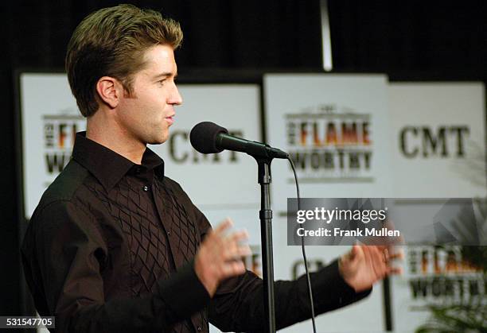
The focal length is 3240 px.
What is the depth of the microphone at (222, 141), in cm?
479.9
